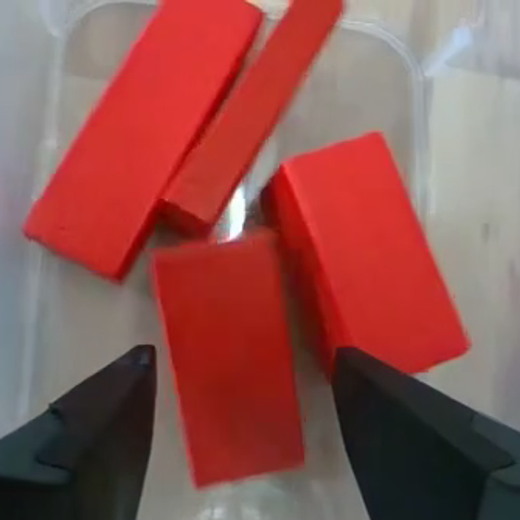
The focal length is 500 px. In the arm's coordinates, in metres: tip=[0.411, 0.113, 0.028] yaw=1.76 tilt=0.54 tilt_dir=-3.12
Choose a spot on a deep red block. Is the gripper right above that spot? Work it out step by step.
Deep red block: pixel (230, 365)
Spot straight below the gripper: (248, 372)
Offset right in the picture ≈ -0.005 m
Offset up in the picture ≈ 0.002 m
Picture right, in the arm's axes = (cos(yaw), sin(yaw)) = (cos(1.76), sin(1.76)) = (-0.188, 0.982)
Picture up, in the arm's axes = (-sin(yaw), cos(yaw)) = (-0.982, -0.188)
Move = offset right × picture right + offset up × picture up = -0.005 × (-0.188, 0.982) + 0.002 × (-0.982, -0.188) = (-0.001, -0.005) m
Goal = tip + move = (0.411, 0.113) + (-0.001, -0.005) = (0.410, 0.108) m
Distance to move = √((-0.001)² + (-0.005)²) = 0.005 m
Lined up (within 0.02 m)? 0.005 < 0.02, so yes
